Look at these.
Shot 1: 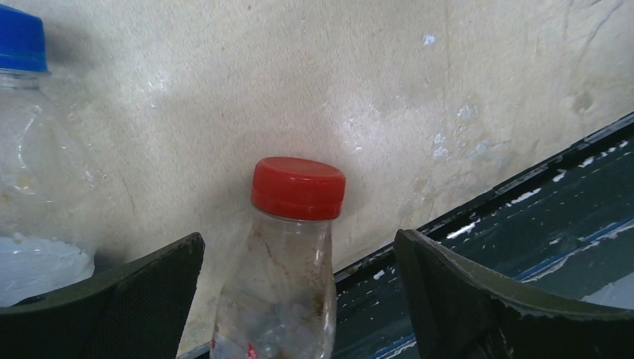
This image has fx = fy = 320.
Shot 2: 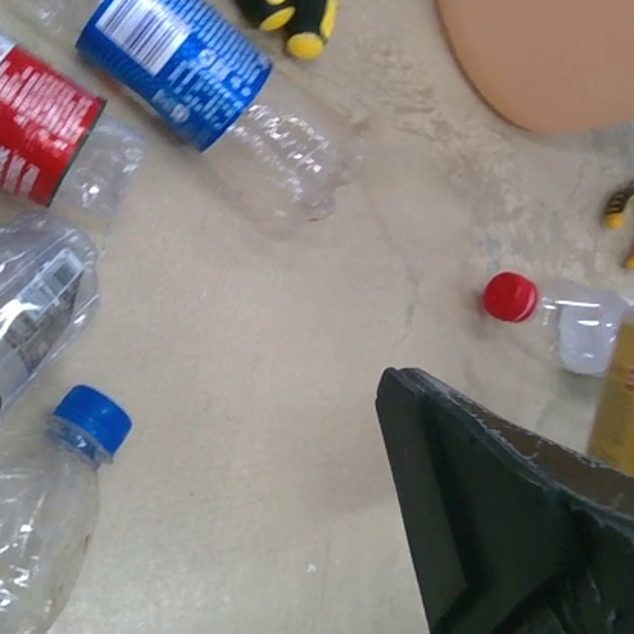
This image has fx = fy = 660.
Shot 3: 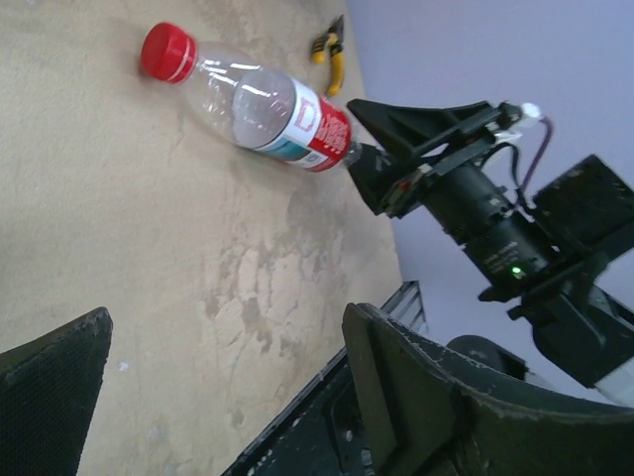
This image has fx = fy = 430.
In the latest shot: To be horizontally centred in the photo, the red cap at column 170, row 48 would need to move right.
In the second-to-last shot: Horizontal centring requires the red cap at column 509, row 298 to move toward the left.
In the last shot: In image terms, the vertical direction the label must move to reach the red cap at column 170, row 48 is up.
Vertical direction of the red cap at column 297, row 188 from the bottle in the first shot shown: up
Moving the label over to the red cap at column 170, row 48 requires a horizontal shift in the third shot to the left.
